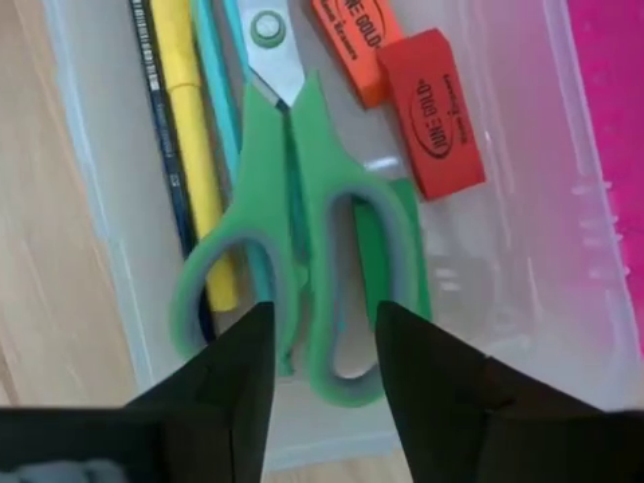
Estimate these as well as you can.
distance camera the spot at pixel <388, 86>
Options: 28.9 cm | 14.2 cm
14.2 cm

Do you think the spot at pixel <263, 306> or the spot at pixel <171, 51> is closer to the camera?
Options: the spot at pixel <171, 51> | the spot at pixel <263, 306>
the spot at pixel <263, 306>

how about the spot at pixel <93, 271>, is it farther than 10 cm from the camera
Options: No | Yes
Yes

